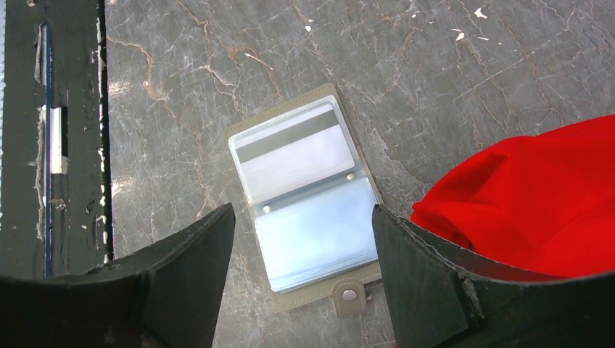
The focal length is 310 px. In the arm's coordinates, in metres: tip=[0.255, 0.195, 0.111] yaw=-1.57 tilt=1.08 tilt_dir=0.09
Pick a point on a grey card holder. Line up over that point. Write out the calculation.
Grey card holder: pixel (310, 192)
Where the gripper would land: (322, 219)
Gap right in the image ~ -0.010 m
Gap up in the image ~ 0.020 m
Image right, in the arm's axes = (cos(yaw), sin(yaw)) = (cos(-1.57), sin(-1.57)) = (0.001, -1.000)
Image up, in the arm's axes = (-sin(yaw), cos(yaw)) = (1.000, 0.001)
Move = gap right * image right + gap up * image up = -0.010 * (0.001, -1.000) + 0.020 * (1.000, 0.001) = (0.020, 0.010) m
Target = tip + move = (0.255, 0.195) + (0.020, 0.010) = (0.275, 0.205) m
Distance to move = sqrt(0.020**2 + 0.010**2) = 0.022 m
Lined up before the move (within 0.02 m)? 0.022 >= 0.02, so no
